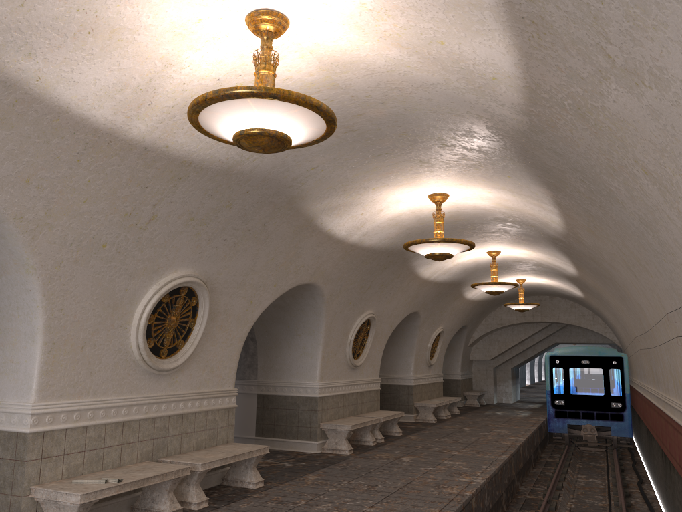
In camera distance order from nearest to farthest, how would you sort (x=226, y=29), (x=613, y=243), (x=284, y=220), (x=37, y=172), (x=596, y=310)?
(x=226, y=29) < (x=37, y=172) < (x=613, y=243) < (x=284, y=220) < (x=596, y=310)

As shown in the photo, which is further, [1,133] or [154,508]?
[154,508]

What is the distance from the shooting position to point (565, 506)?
458 inches

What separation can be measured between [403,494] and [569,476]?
869cm

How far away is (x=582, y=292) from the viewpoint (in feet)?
51.8

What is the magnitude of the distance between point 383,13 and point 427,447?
30.8 ft

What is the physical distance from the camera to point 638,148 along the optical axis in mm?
3421

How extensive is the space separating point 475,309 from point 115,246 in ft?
50.9

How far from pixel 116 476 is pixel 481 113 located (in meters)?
4.83

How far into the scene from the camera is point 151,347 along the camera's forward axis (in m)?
7.15

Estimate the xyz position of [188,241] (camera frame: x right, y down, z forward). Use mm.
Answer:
(-1700, -160, 6611)

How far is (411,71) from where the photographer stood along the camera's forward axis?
467 centimetres

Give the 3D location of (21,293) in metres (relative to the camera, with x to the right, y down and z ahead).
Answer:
(-2.90, 0.34, 5.36)

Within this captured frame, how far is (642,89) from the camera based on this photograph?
9.00ft

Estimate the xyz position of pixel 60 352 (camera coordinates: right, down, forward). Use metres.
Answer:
(-2.66, 0.91, 5.61)

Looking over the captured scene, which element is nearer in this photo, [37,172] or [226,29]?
[226,29]

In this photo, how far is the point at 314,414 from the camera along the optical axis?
10.7 metres

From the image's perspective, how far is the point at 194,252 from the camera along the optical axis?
6.81 m

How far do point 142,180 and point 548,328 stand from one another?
2011 cm

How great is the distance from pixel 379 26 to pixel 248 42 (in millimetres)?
1019

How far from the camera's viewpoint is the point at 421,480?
8.32 meters

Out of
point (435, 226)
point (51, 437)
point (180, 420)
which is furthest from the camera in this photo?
point (435, 226)

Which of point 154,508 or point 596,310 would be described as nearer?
point 154,508
